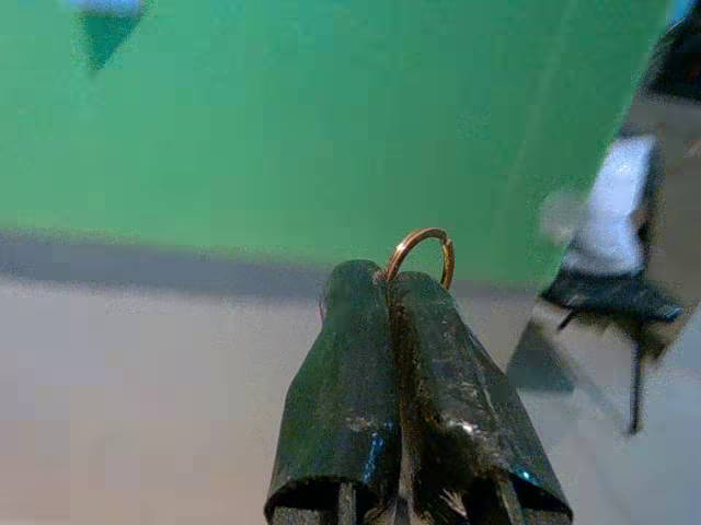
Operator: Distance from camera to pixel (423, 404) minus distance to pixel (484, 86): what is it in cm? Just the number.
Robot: -28.0
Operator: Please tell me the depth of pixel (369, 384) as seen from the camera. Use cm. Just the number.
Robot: 6.1
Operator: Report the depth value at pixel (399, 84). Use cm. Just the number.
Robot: 33.8
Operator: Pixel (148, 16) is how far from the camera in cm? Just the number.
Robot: 30.7
